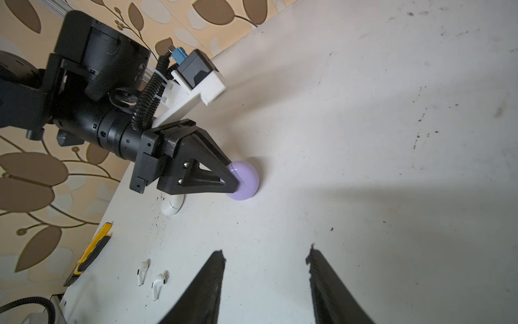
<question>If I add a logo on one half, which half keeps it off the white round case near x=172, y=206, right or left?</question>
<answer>right</answer>
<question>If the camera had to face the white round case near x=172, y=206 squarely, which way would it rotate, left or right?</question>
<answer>left</answer>
